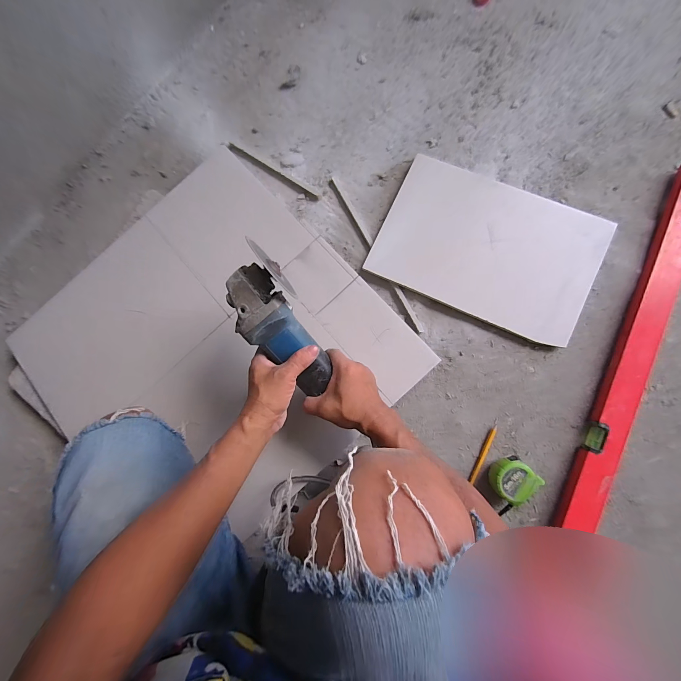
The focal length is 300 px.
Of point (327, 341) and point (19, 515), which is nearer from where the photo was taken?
point (327, 341)

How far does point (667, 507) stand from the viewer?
469mm

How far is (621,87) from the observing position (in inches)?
21.53

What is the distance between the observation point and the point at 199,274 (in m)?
0.571

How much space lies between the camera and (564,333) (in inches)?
20.08

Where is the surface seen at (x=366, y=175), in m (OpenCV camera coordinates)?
(0.052, -0.328, 0.597)

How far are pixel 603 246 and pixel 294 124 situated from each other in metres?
0.623

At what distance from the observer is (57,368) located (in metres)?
0.559

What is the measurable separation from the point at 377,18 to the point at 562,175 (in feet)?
1.610

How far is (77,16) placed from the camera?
20.05 inches

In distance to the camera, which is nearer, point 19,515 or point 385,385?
point 385,385

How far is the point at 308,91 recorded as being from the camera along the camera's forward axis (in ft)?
2.044

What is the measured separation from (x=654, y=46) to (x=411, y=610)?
94.3 cm

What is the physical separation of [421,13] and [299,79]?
27.4cm

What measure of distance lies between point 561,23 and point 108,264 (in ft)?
3.202

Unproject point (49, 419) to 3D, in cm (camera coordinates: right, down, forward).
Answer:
(-54.8, 14.9, 56.5)

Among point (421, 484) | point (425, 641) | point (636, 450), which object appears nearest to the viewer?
point (425, 641)

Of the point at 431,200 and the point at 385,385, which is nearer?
the point at 385,385

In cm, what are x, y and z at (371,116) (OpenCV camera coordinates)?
(6.3, -44.9, 60.1)

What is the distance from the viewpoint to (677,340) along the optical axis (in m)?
0.494

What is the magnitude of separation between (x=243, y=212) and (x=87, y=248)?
0.365 meters

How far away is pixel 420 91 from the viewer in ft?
1.951

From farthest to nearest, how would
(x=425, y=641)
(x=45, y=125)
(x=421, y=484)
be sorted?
(x=45, y=125) > (x=421, y=484) > (x=425, y=641)
